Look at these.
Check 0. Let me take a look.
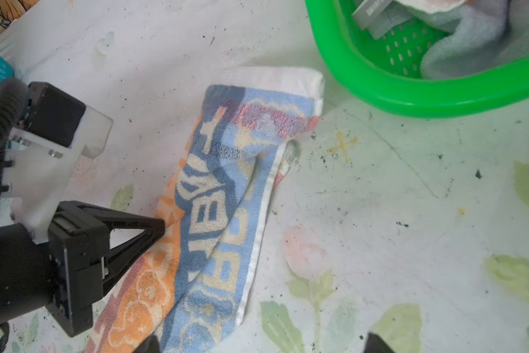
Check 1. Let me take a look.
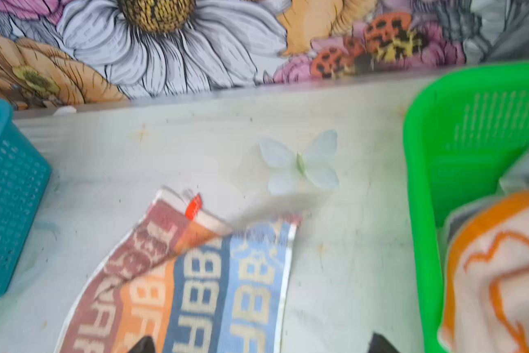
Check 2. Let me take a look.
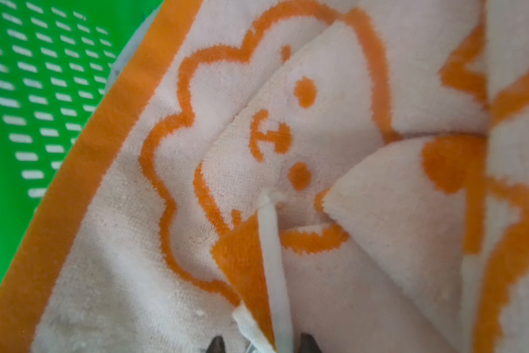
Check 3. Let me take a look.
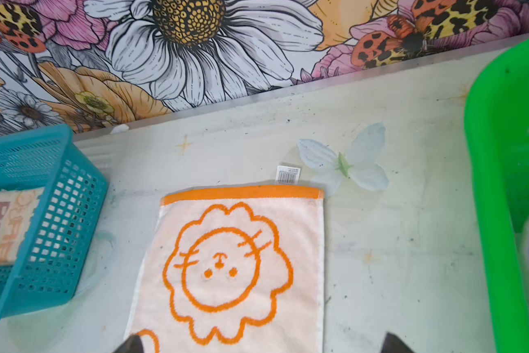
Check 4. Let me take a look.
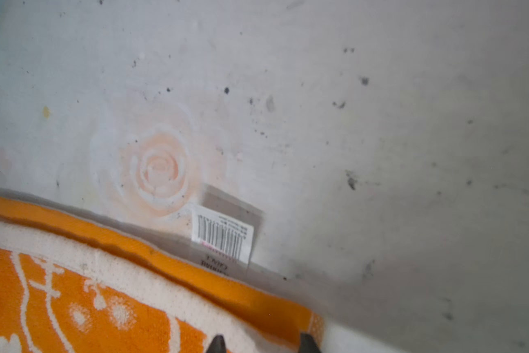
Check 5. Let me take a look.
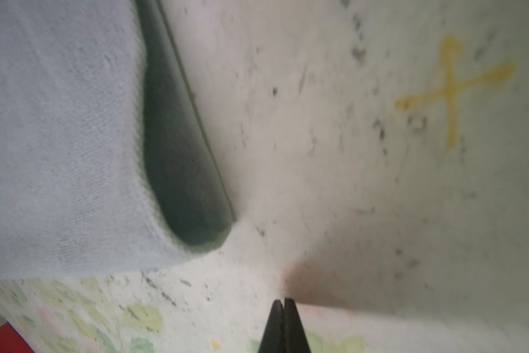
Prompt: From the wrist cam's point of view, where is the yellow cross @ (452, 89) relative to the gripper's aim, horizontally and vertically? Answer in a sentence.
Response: The move is 1.9 inches to the right and 3.4 inches up.

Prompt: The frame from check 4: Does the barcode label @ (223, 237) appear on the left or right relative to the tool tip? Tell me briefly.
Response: Left, no doubt.

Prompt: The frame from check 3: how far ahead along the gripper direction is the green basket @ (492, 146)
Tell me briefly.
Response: 4.6 inches ahead.

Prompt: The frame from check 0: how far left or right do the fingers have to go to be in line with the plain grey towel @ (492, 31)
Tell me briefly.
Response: For the plain grey towel @ (492, 31): 5.8 inches to the right.

